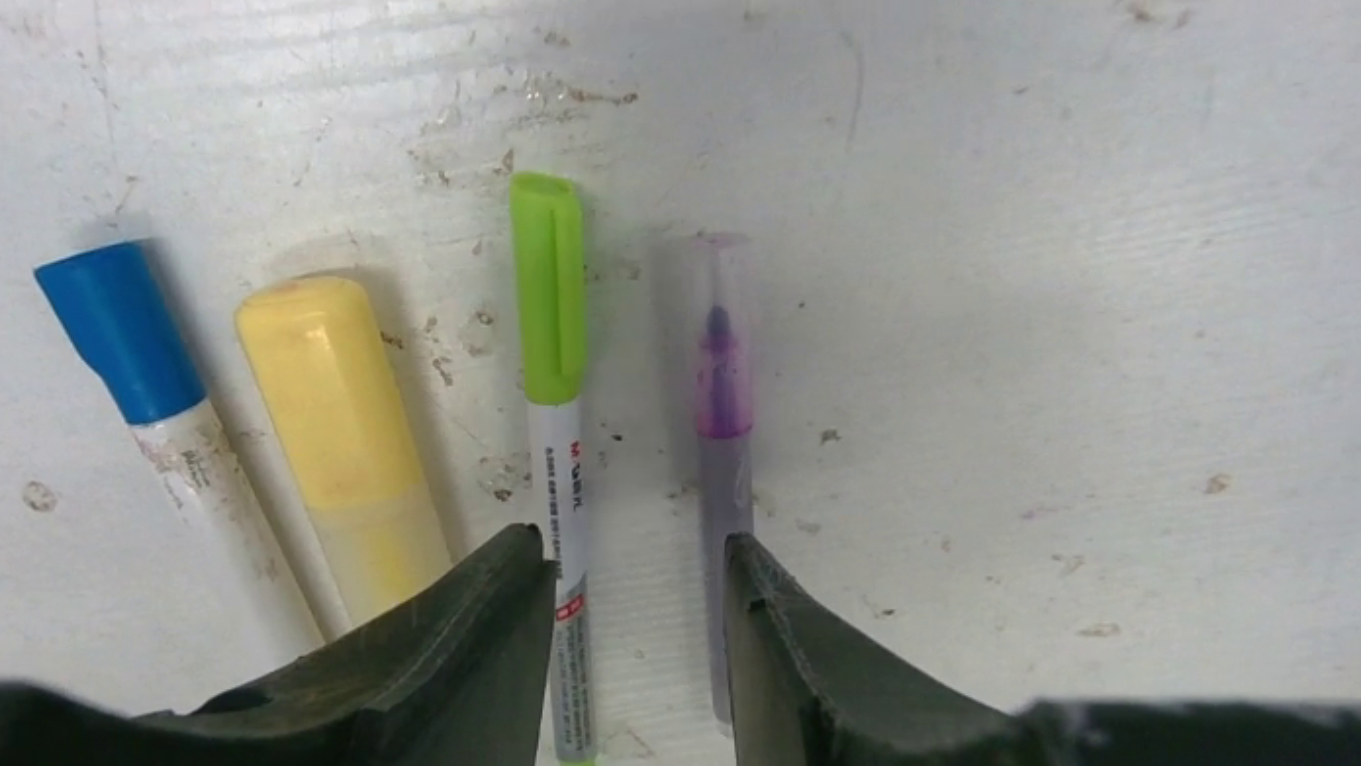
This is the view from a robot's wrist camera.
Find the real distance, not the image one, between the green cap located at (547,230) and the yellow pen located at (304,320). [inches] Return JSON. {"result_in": 1.8}
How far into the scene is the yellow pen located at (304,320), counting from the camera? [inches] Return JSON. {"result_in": 5.8}
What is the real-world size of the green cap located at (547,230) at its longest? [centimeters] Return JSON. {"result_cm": 4.2}
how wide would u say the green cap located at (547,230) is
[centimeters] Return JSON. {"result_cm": 1.2}
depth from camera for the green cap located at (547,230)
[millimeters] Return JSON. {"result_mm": 151}
